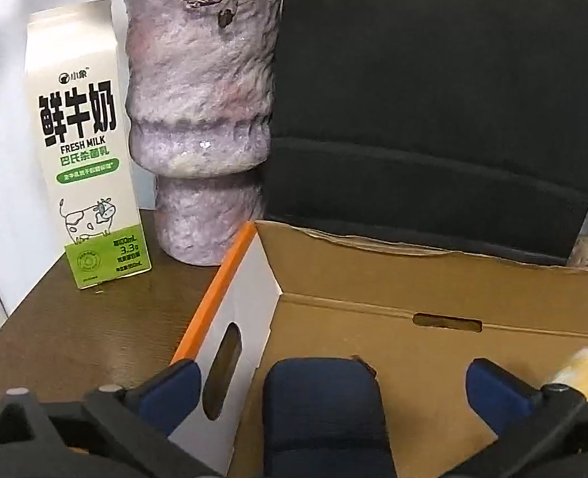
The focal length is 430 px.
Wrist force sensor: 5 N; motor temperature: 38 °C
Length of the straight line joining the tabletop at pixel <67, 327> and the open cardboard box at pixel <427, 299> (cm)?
approx 28.9 centimeters
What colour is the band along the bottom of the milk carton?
Bright green
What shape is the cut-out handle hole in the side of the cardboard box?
A long, rounded oval slot
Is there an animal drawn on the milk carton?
Yes, a cow
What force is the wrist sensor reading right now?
The wrist force sensor is reading 5 N.
